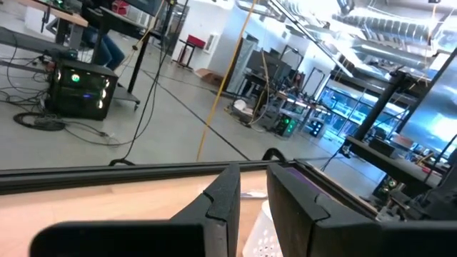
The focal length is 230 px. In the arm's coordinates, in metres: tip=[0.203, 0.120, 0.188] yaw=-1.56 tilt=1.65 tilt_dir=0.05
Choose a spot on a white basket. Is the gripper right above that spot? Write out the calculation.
White basket: pixel (262, 243)
Going straight down, the gripper lands: below the picture
Gap right in the picture ≈ 0.101 m
Gap up in the picture ≈ 0.147 m
Picture right, in the arm's axes = (cos(yaw), sin(yaw)) = (cos(-1.56), sin(-1.56)) = (0.011, -1.000)
Picture up, in the arm's axes = (-sin(yaw), cos(yaw)) = (1.000, 0.011)
Move = gap right * picture right + gap up * picture up = 0.101 * (0.011, -1.000) + 0.147 * (1.000, 0.011) = (0.148, -0.099) m
Goal = tip + move = (0.203, 0.120) + (0.148, -0.099) = (0.351, 0.021) m
Distance to move = sqrt(0.148^2 + (-0.099)^2) = 0.178 m
Lined up (within 0.02 m)? 0.178 >= 0.02, so no
